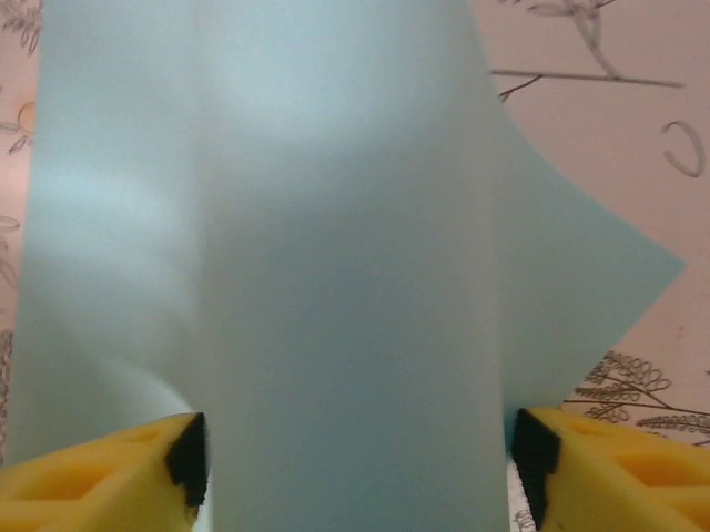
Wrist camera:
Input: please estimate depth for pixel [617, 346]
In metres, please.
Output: 0.086 m.
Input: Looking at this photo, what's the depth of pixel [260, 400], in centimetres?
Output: 10.4 cm.
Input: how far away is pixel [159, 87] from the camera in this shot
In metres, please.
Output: 0.102 m.
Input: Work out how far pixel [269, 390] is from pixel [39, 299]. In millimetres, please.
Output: 75 mm.
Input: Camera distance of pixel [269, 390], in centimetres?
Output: 10.3 cm.
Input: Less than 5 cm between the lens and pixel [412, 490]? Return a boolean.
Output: False
